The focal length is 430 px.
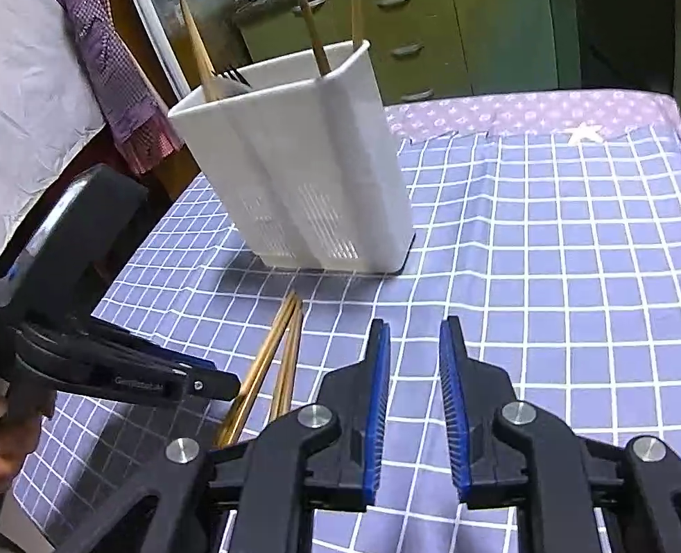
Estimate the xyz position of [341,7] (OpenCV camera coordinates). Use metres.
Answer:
(-0.031, -1.045, 1.436)

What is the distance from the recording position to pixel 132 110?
3.813 ft

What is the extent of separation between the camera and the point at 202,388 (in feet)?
0.794

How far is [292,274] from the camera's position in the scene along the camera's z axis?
0.354m

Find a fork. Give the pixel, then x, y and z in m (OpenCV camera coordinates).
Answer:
(236, 75), at (-0.084, -0.148, 0.293)

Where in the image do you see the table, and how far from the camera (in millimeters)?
(586, 259), 258 millimeters

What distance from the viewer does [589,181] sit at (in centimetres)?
30.5

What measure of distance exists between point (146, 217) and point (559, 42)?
184.0cm

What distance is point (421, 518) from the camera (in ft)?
0.631

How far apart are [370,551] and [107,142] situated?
1.506 m

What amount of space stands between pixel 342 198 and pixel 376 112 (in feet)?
0.192

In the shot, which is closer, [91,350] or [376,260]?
[91,350]

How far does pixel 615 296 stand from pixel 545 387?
0.079 meters

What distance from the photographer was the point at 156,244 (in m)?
0.480

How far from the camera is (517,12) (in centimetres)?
136.6

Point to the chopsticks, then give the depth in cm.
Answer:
(286, 362), 29.1 cm

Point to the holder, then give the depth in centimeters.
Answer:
(302, 169), 26.0 centimeters

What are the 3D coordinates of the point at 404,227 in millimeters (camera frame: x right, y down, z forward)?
(47, -36, 308)

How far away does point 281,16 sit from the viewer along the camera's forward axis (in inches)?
58.44

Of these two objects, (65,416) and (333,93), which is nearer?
(333,93)

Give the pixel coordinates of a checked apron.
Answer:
[93,37]

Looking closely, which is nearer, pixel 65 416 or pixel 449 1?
pixel 65 416
